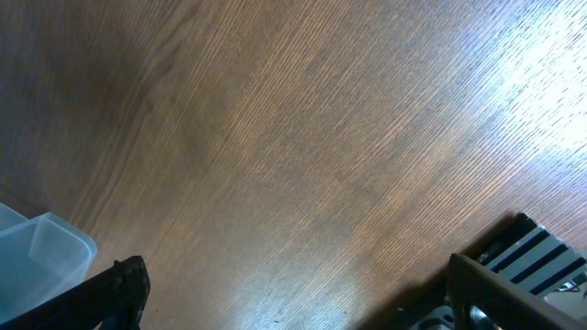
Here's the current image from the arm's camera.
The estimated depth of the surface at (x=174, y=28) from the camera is 24.8 centimeters.
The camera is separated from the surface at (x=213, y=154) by 28.3 centimeters.
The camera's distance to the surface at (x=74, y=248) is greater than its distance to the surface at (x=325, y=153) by 7.6 centimeters.
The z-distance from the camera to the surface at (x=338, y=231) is 29.0 centimeters.
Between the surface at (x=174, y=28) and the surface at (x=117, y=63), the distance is 6.6 centimeters.
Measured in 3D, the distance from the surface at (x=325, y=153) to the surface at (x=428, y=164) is 8.9 centimeters.
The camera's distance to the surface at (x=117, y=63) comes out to 26.7 centimeters.
